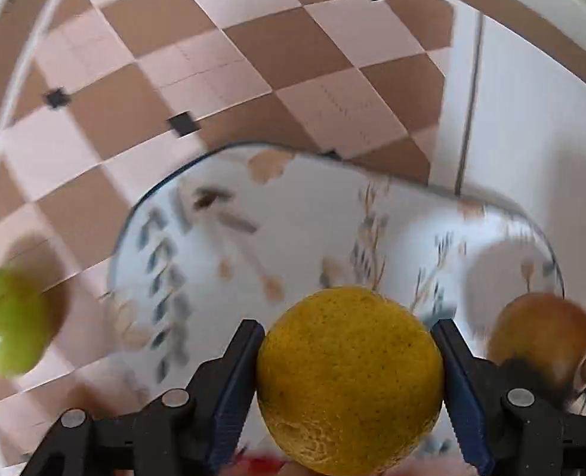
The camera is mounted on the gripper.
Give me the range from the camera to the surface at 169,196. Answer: Approx. 17.7 cm.
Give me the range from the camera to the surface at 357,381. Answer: Approx. 8.8 cm.
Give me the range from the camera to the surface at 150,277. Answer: Approx. 17.7 cm.
